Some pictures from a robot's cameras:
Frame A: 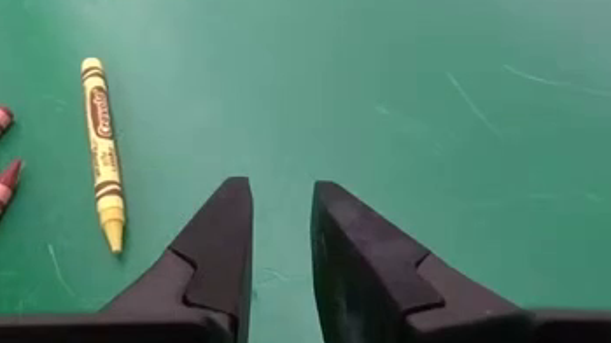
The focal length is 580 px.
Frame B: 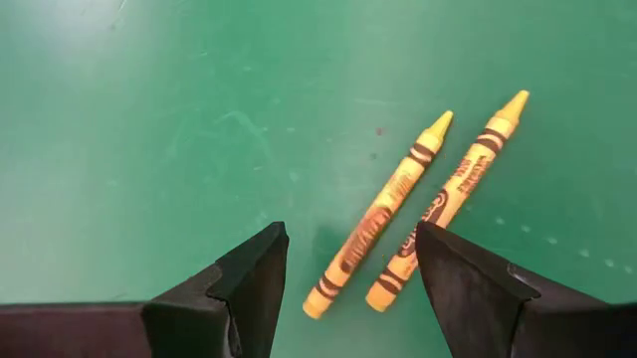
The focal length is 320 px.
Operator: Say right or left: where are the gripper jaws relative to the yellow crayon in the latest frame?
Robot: Left.
